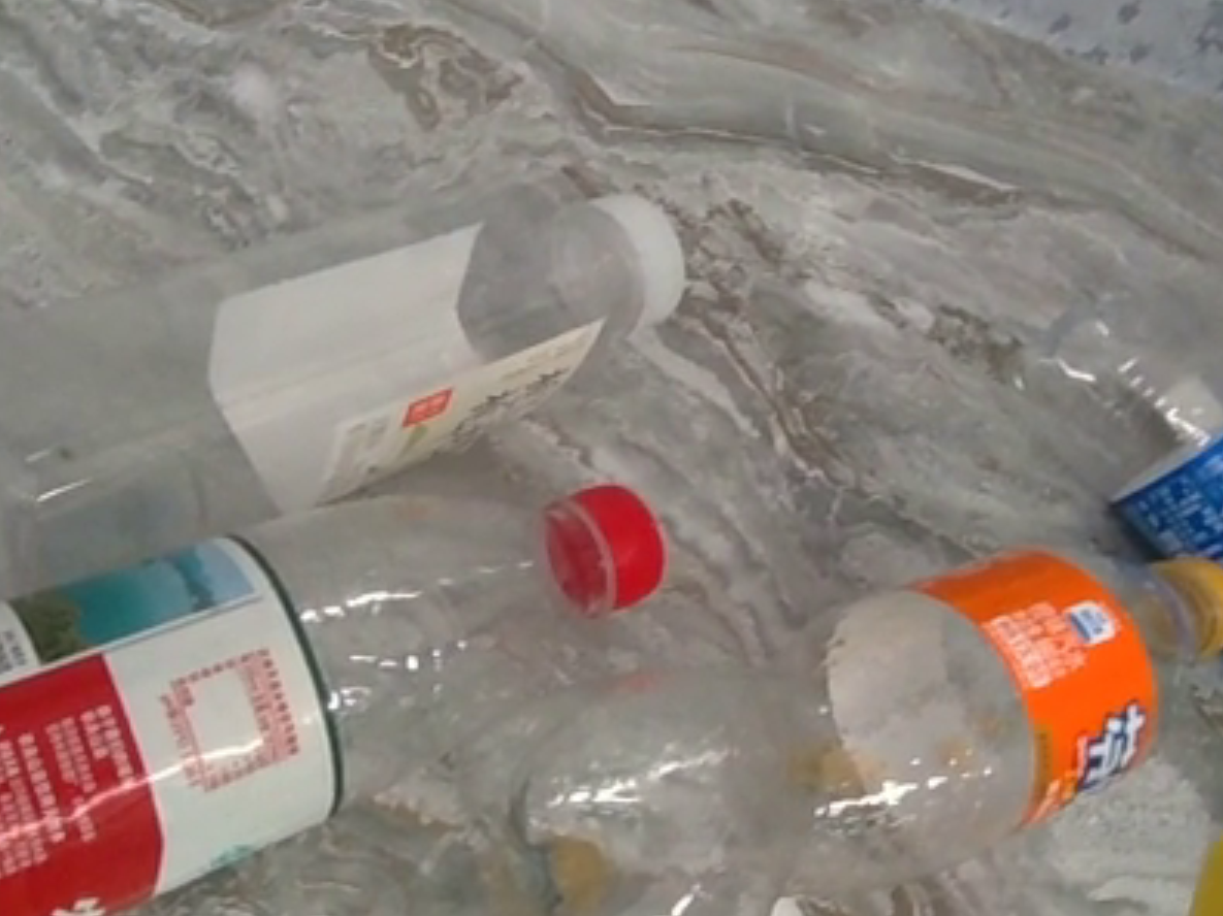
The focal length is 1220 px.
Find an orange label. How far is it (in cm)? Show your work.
Position in the image: (1051, 617)
Opposite edges: (1002, 555), (1108, 782)
Span in pixels = √((1108 - 1002)² + (782 - 555)²) = 251 px
Physical span ≈ 6.3 cm
Depth = focal length · physical span / span in pixels = 1220 · 6.3 / 251 = 30.6 cm
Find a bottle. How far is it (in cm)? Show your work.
Position in the image: (122, 731)
Opposite edges: (77, 582), (168, 891)
Span in pixels = √((168 - 77)² + (891 - 582)²) = 322 px
Physical span ≈ 6.2 cm
Depth = focal length · physical span / span in pixels = 1220 · 6.2 / 322 = 23.5 cm
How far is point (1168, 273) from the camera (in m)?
0.533
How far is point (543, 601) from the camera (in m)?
0.306
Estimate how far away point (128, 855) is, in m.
0.221
